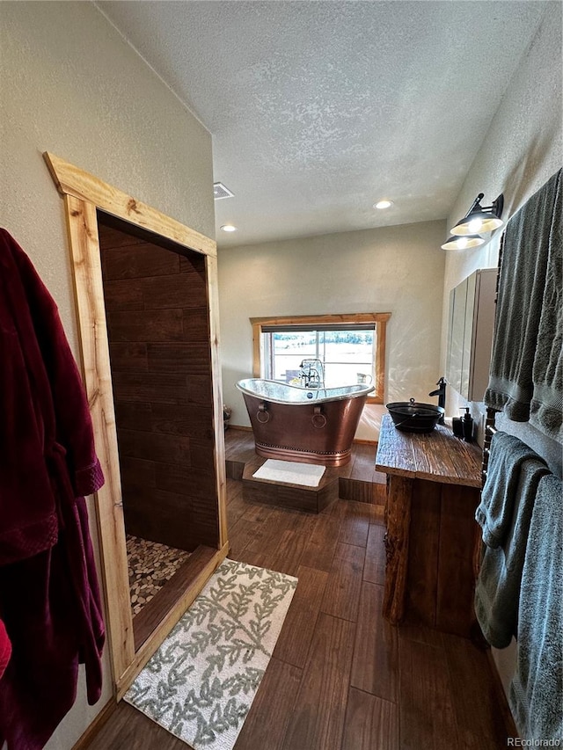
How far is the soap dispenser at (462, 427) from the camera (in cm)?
179.4
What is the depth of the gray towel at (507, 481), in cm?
92.6
